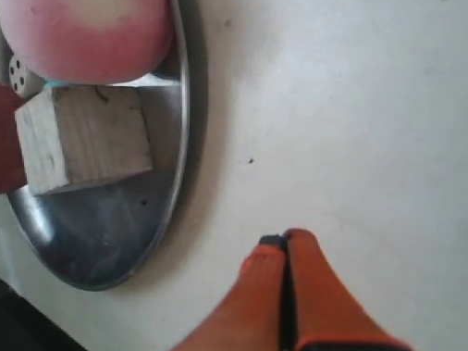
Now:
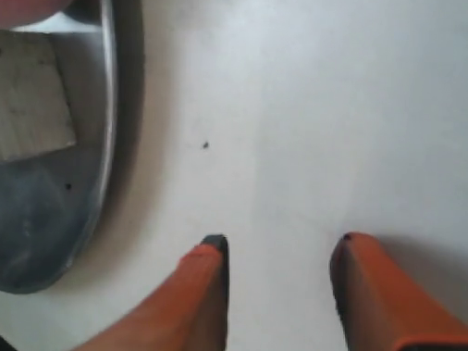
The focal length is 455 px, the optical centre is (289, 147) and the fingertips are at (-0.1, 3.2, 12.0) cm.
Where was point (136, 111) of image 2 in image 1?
[200, 140]
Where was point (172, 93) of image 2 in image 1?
[227, 124]
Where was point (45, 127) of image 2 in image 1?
[131, 156]
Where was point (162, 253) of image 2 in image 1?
[217, 251]
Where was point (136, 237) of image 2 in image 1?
[196, 238]
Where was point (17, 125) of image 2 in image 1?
[112, 153]
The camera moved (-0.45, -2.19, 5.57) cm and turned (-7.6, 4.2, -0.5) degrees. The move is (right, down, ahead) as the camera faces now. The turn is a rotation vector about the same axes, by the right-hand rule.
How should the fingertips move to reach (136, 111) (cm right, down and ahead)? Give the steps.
Same point in image 1: (200, 140)
Lens distortion: small
With the camera's turn undone = (200, 140) rotated by (7.6, -4.2, 0.5) degrees = (164, 78)
Parallax in y = 78 - 111 = -33 px
Pixels from centre = 78 - 147 = -69 px
Depth = (focal length × move down - pixels from centre × move ahead) / parallax = (455 × (-2.19) - (-69) × 5.57) / (-33) = (-996.45 - (-384.33)) / (-33) = -612.12 / (-33) = 18.5 cm
Right of the camera = (x - centre x) × depth / focal length = (136 - 289) × 18.5 / 455 = -6.2 cm
Down from the camera = (y - centre y) × depth / focal length = (111 - 147) × 18.5 / 455 = -1.5 cm
From the fingertips = (right, down, depth) - fingertips = (-6.2, -1.5, 18.5) - (-0.1, 3.2, 12.0) = (-6.1, -4.7, 6.5) cm
Would the fingertips close on that exact spot? no
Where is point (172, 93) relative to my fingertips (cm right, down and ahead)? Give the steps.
Same point in image 1: (227, 124)
Lens distortion: small
With the camera's turn undone = (227, 124) rotated by (7.6, -4.2, 0.5) degrees = (192, 61)
Parallax in y = 61 - 93 = -32 px
Pixels from centre = 61 - 147 = -86 px
Depth = (focal length × move down - pixels from centre × move ahead) / parallax = (455 × (-2.19) - (-86) × 5.57) / (-32) = (-996.45 - (-479.02)) / (-32) = -517.43 / (-32) = 16.2 cm
Right of the camera = (x - centre x) × depth / focal length = (172 - 289) × 16.2 / 455 = -4.2 cm
Down from the camera = (y - centre y) × depth / focal length = (93 - 147) × 16.2 / 455 = -1.9 cm
From the fingertips = (right, down, depth) - fingertips = (-4.2, -1.9, 16.2) - (-0.1, 3.2, 12.0) = (-4.1, -5.1, 4.2) cm
Would the fingertips close on that exact spot? no
